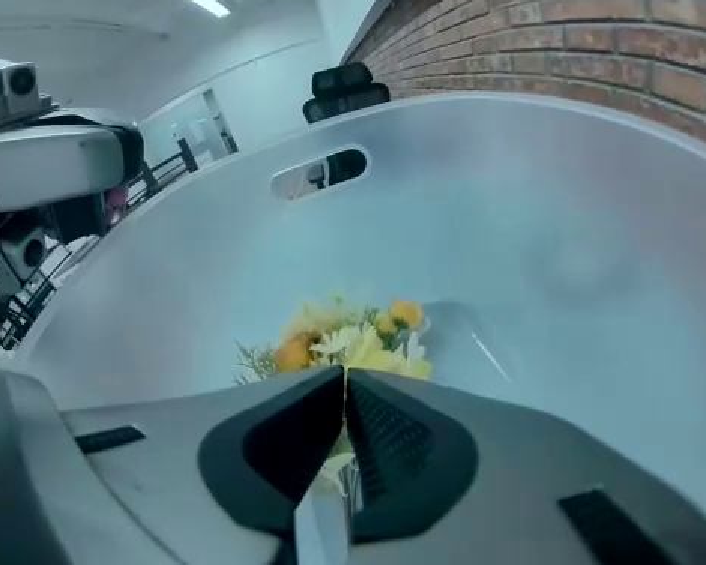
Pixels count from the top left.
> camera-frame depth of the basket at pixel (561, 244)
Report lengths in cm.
10.7 centimetres.
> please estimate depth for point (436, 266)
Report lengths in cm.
23.6 centimetres.
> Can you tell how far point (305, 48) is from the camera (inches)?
94.8 inches.
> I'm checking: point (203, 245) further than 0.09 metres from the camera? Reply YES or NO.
YES.
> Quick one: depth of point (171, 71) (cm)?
192.6 centimetres.
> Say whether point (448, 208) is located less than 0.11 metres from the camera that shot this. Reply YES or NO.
NO.
